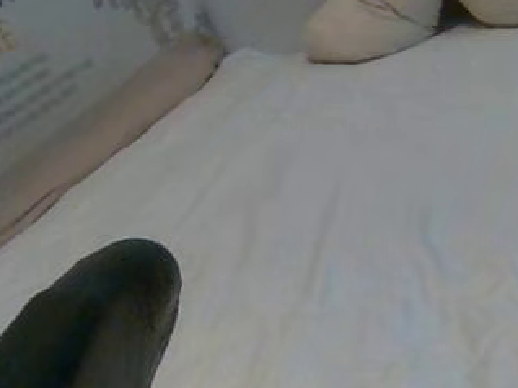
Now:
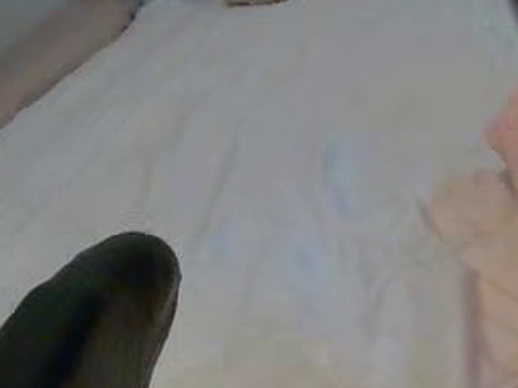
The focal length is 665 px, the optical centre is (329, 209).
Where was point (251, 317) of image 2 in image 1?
[364, 366]
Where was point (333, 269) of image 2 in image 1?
[439, 328]
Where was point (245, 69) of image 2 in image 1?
[335, 127]
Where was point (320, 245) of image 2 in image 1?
[424, 303]
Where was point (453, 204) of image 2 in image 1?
out of view
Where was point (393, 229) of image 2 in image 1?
[494, 294]
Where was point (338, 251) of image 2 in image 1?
[442, 311]
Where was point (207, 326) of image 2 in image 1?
[323, 372]
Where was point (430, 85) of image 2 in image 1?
out of view
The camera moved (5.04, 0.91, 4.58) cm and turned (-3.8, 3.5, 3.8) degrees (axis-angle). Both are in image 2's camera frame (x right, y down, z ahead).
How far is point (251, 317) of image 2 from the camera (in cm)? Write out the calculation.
Same point in image 1: (364, 366)
Lens distortion: small
With the camera's turn undone = (364, 366) rotated by (3.8, -3.5, -3.8) degrees = (332, 319)
Shift in x = 332 - 251 = 81 px
Pixels from centre = 332 - 329 = 3 px
Depth = (focal length · move right - pixels from centre · move ahead) / shift = (665 · 5.04 - 3 · 4.58) / 81 = (3351.6 - 13.74) / 81 = 3337.86 / 81 = 41.2 cm
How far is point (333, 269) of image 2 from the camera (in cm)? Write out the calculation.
Same point in image 1: (439, 328)
Lens distortion: small
With the camera's turn undone = (439, 328) rotated by (3.8, -3.5, -3.8) degrees = (403, 276)
Shift in x = 403 - 333 = 70 px
Pixels from centre = 403 - 329 = 74 px
Depth = (focal length · move right - pixels from centre · move ahead) / shift = (665 · 5.04 - 74 · 4.58) / 70 = (3351.6 - 338.92) / 70 = 3012.68 / 70 = 43.0 cm
